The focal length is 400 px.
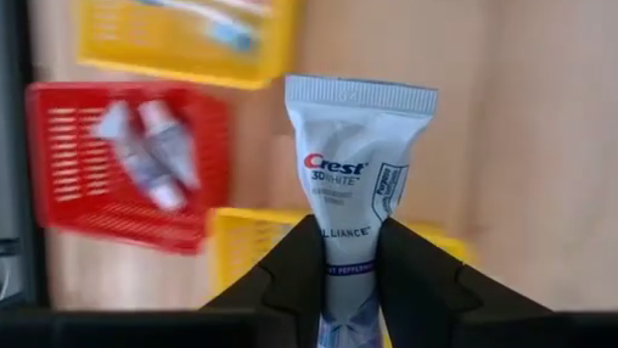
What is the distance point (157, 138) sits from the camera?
0.302m

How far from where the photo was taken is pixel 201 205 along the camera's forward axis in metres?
0.259

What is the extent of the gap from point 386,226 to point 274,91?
0.673 ft

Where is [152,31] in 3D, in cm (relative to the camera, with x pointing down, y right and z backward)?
(-11.1, -12.1, -30.3)

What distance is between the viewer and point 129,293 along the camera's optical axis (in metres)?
0.368

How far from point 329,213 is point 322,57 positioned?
0.636 feet

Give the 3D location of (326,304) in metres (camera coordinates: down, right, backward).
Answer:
(0.031, 0.004, -0.094)

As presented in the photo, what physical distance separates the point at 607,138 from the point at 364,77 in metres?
0.143

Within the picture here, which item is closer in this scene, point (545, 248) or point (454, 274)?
point (454, 274)

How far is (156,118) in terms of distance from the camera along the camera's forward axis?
30.3 cm

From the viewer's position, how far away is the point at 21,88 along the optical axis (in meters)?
0.360

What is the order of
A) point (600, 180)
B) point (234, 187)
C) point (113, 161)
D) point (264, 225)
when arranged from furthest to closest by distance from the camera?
point (113, 161)
point (234, 187)
point (264, 225)
point (600, 180)

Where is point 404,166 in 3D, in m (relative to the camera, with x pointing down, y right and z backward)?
(-0.002, 0.023, -0.096)

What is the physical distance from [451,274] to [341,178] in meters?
0.034

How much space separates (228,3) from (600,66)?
22.5cm

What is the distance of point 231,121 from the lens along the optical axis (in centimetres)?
29.7

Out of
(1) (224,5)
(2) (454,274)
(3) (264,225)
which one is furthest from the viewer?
(3) (264,225)

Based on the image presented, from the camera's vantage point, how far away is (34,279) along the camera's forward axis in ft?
1.299

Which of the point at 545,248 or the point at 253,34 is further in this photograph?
the point at 253,34

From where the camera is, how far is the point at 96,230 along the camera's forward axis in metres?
0.298

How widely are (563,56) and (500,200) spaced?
89 mm

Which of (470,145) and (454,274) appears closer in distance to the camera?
(454,274)

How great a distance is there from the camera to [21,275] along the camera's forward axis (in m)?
0.402
